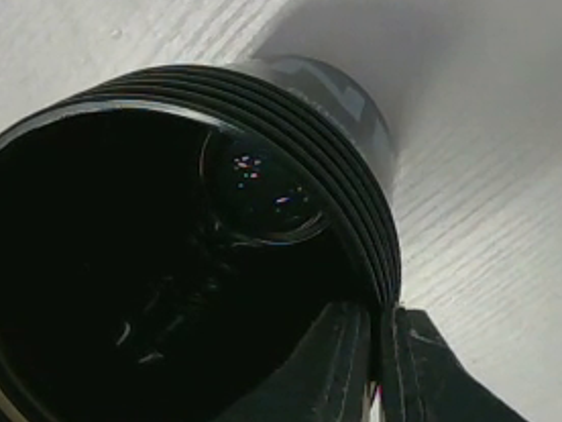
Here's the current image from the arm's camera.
[INFO] the spot at pixel 225,88 observed depth: 0.158 metres
[INFO] camera proximity the spot at pixel 483,7 vs the spot at pixel 104,66: The spot at pixel 483,7
[INFO] larger camera distance the spot at pixel 92,298 or the spot at pixel 90,70: The spot at pixel 90,70
[INFO] the spot at pixel 493,151 camera range: 0.254 metres
[INFO] the spot at pixel 188,164 distance from viewpoint: 0.230 metres
[INFO] the spot at pixel 483,7 to the spot at pixel 225,88 straight line: 0.115 metres
